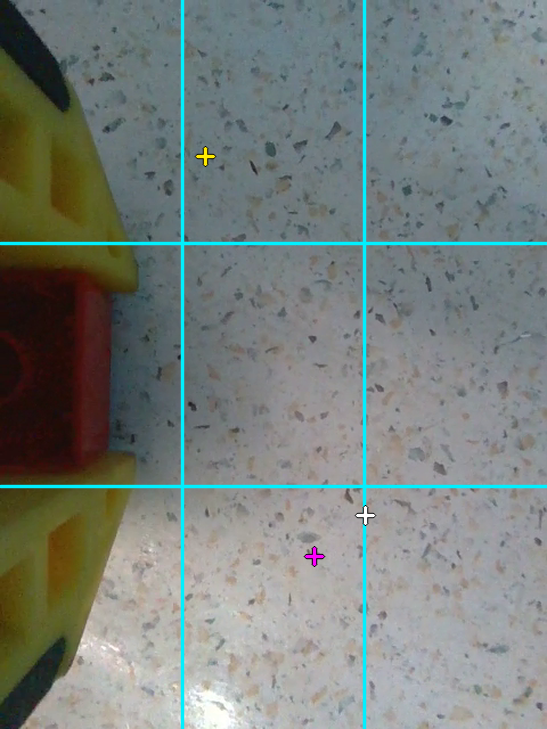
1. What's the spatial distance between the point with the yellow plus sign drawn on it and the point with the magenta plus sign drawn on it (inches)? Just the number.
4
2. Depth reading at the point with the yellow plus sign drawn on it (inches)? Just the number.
4
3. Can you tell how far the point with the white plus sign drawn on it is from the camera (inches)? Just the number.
4
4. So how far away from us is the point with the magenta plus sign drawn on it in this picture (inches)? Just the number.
4
